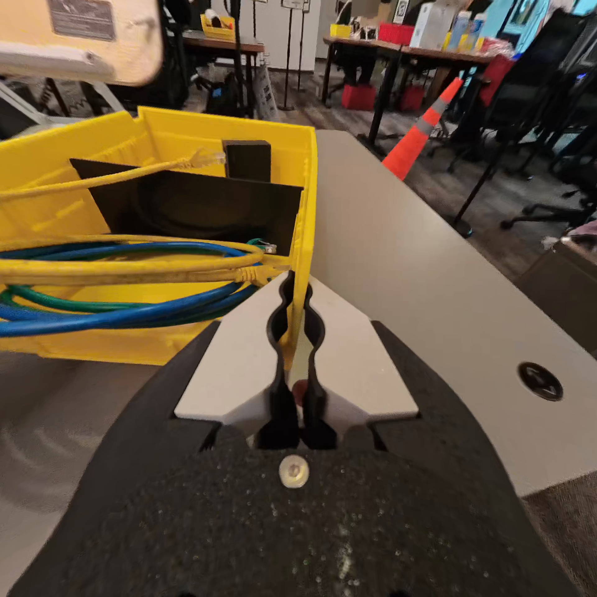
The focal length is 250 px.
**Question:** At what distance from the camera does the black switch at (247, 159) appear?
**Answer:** Looks like 292 millimeters.

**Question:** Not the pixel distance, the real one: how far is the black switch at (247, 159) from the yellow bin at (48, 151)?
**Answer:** Just about 173 millimeters.

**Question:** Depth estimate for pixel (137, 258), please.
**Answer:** I'd say 234 millimeters.

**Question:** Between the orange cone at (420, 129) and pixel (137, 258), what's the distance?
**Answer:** Around 1973 millimeters, point to point.

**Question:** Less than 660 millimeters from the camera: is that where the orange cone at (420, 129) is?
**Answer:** No.

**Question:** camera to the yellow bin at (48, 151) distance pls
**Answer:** 192 millimeters from the camera.

